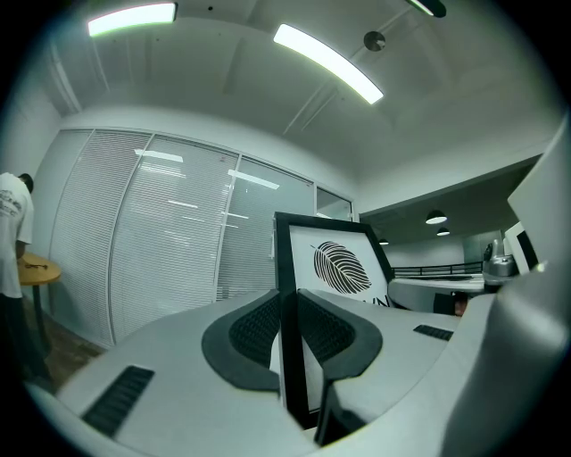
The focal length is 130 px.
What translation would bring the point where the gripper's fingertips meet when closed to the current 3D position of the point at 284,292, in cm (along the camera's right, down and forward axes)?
(-0.9, 0.6, 0.2)

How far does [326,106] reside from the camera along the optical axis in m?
1.727

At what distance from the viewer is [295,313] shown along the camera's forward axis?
0.104 meters

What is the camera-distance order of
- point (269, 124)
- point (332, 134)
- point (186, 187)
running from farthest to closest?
point (332, 134) > point (269, 124) > point (186, 187)

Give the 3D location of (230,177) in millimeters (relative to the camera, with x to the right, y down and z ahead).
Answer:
(-607, -534, 1382)

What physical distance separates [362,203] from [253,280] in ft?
7.667

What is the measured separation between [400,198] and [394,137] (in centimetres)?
120.5

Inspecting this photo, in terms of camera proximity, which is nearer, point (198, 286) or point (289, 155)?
point (198, 286)

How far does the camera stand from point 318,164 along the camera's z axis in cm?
210.0

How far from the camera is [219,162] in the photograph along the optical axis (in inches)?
53.04

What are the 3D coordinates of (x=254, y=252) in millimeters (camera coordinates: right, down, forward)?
(-323, 279, 1374)

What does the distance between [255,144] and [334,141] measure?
5.522 feet

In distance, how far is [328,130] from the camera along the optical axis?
2.152 meters

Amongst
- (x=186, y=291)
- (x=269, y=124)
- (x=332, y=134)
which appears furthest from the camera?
(x=332, y=134)

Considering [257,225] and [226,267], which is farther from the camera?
[257,225]

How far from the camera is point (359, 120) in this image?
6.152 ft

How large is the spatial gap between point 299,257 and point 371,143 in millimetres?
3275

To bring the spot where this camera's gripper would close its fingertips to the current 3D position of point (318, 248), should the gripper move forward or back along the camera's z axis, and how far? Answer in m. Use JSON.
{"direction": "forward", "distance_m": 0.033}

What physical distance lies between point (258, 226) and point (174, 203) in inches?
34.60

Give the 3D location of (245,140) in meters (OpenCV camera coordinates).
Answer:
(-0.518, -1.105, 1.549)

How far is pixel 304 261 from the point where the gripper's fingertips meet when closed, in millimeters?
31

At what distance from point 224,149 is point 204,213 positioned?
800mm

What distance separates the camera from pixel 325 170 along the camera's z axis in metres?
2.161

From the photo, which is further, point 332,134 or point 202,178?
point 332,134

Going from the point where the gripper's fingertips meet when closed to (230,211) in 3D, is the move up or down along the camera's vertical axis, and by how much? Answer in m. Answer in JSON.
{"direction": "up", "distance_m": 0.202}

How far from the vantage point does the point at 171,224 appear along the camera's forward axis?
1.034m

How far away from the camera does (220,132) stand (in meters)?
1.400
